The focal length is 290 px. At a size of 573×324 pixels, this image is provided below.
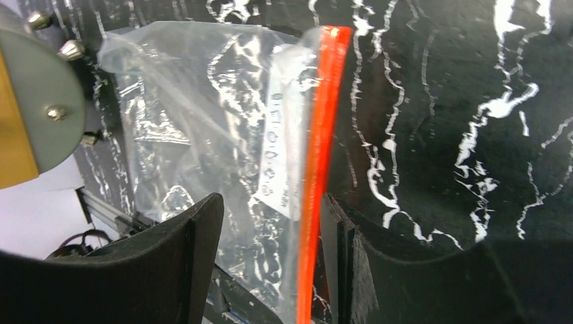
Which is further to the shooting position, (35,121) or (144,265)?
(35,121)

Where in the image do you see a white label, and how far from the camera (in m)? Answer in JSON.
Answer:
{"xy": [280, 149], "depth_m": 0.233}

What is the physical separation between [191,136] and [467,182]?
25.5cm

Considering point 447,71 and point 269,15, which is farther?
point 269,15

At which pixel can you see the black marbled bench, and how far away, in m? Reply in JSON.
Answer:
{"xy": [439, 101], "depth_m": 0.150}

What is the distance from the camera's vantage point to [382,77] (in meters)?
0.16

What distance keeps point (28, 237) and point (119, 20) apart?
0.61m

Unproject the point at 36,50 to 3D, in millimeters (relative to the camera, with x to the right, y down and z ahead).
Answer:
(-310, -141, 358)

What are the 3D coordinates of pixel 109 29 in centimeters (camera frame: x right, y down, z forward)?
(-21.5, -16.5, 35.2)

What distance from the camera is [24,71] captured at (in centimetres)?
35.9

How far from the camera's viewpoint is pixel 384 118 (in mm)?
171

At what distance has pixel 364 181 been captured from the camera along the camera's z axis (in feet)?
0.64

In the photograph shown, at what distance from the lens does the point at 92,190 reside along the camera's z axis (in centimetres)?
64.1

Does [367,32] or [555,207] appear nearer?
[555,207]

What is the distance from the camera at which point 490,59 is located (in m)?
0.13

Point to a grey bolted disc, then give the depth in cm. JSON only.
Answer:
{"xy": [34, 101], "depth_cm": 38.3}

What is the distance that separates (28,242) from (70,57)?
50.4cm

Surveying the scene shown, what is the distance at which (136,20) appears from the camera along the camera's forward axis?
30.7 cm

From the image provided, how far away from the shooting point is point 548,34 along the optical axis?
117 millimetres

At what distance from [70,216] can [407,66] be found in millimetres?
842
